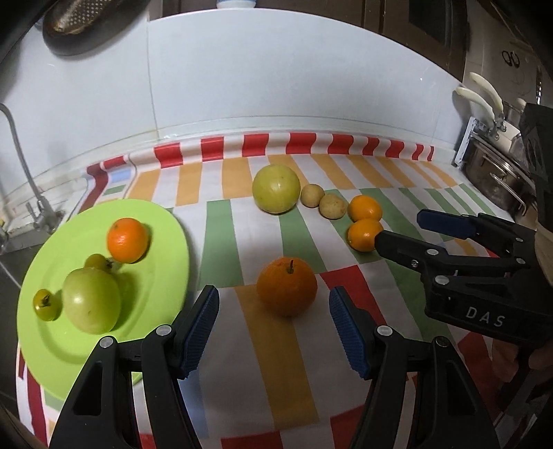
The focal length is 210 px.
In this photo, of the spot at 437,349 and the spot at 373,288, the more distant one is the spot at 373,288.
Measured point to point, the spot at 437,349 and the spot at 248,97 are 34.5 centimetres apart.
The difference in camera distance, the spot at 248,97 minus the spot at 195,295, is 11.9 centimetres.
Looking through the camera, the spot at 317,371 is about 11.5 centimetres away.
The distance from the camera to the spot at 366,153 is 35.6 centimetres.
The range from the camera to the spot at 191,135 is 28.4 centimetres.
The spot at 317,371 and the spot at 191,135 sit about 33.3 centimetres from each other.
